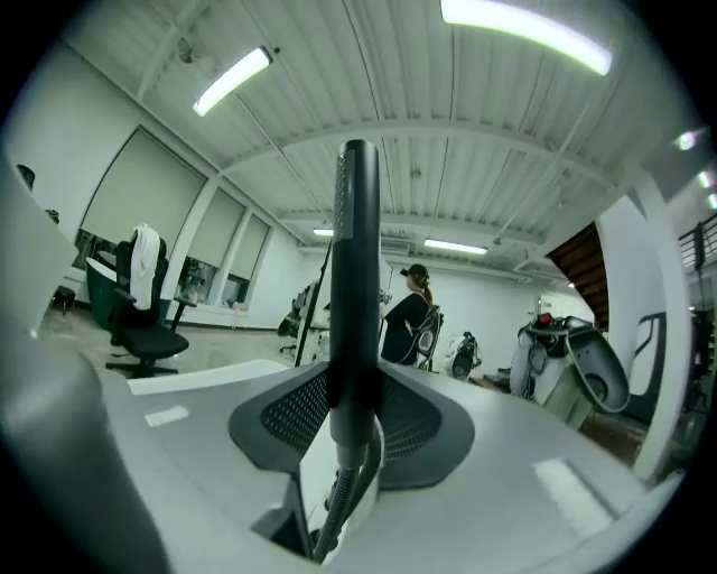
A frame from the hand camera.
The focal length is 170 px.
Operator: How far does the camera sit from the point at (271, 331)?
Options: 4.08 meters | 8.30 meters
Robot: 4.08 meters
Operator: Estimate how far from the lens the point at (390, 139) is.
Options: 3.05 meters | 1.56 meters
Robot: 1.56 meters
Operator: Which of the point at (282, 247) or the point at (222, 294) is the shorter distance from the camera?
Options: the point at (222, 294) | the point at (282, 247)
Robot: the point at (222, 294)
Operator: Along the viewing direction, how far away is the point at (291, 271)?
Options: 13.51 meters | 4.64 meters | 7.92 meters
Robot: 4.64 meters
Operator: Say the depth of the point at (299, 211).
Options: 3.58 meters | 1.98 meters | 1.09 meters | 0.60 meters
Robot: 3.58 meters
Operator: How far is the point at (271, 331) from the point at (222, 294)?
Options: 0.86 meters | 0.26 meters | 0.47 meters | 1.57 meters
Robot: 1.57 meters
Operator: The point at (271, 295) is how far from the camera?
Options: 2.88 meters | 4.09 meters
Robot: 4.09 meters
